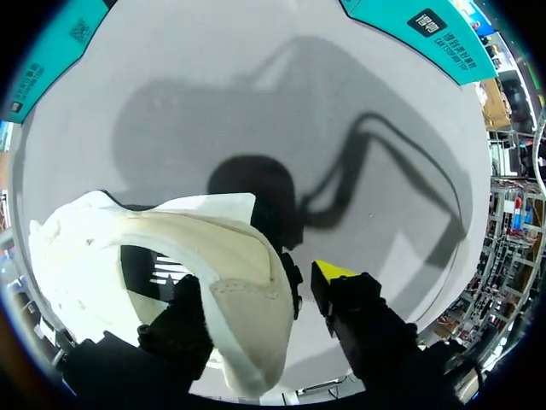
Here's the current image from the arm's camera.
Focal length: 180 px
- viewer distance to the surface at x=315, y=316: 169 millimeters
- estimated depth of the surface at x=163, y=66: 115 millimeters
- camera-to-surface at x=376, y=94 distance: 155 millimeters
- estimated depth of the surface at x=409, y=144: 169 millimeters
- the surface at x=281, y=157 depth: 145 millimeters
